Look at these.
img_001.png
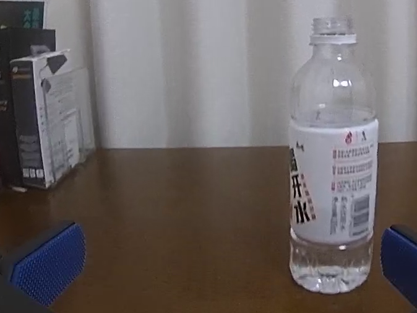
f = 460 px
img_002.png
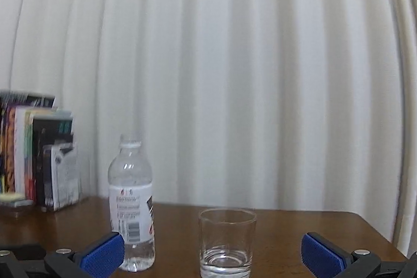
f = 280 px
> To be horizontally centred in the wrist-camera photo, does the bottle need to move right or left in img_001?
left
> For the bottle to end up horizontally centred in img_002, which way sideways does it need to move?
right
